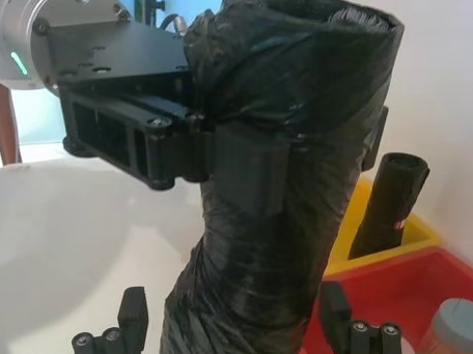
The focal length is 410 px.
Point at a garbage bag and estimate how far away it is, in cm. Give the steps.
Position in the image: (402, 173)
Opposite edges: (369, 201), (408, 215)
Span in the image = √((408 - 369)² + (215 - 201)²) = 41 px
Real span ≈ 4.4 cm
Depth = focal length × real span / span in the image = 410 × 4.4 / 41 = 44.0 cm
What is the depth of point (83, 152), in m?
0.134
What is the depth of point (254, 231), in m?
0.122
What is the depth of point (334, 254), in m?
0.538
